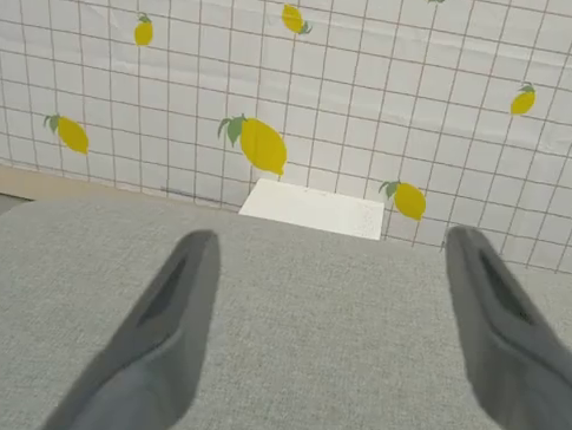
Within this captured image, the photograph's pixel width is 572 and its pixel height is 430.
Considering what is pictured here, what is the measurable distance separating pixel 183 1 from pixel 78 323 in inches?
26.11

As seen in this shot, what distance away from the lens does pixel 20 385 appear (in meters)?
0.30

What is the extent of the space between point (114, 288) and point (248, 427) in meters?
0.14

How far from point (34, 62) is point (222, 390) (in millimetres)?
857

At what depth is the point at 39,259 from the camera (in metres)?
0.41

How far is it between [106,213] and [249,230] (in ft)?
0.39

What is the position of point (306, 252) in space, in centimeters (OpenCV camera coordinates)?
(1.5, 2.7, 43.5)

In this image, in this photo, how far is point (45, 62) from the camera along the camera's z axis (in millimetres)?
976

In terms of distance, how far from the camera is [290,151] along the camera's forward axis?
96.7 centimetres

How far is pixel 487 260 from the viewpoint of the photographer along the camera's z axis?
3.98 inches

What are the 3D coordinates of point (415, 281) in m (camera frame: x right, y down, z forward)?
(0.093, 0.047, 0.411)

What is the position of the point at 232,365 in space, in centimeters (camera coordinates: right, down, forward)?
(-3.0, 8.3, 32.2)

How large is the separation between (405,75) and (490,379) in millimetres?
828

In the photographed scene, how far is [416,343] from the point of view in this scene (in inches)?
13.78

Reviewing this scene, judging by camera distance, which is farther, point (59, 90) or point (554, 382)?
point (59, 90)

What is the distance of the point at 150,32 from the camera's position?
2.999 feet

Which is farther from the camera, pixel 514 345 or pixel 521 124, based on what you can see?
pixel 521 124

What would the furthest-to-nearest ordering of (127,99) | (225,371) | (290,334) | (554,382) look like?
1. (127,99)
2. (290,334)
3. (225,371)
4. (554,382)

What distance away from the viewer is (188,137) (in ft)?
3.26

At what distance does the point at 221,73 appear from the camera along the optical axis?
924 millimetres

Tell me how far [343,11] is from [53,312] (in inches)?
25.43

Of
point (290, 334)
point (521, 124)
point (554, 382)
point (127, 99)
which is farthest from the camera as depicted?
point (127, 99)

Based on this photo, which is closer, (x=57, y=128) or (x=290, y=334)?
(x=290, y=334)
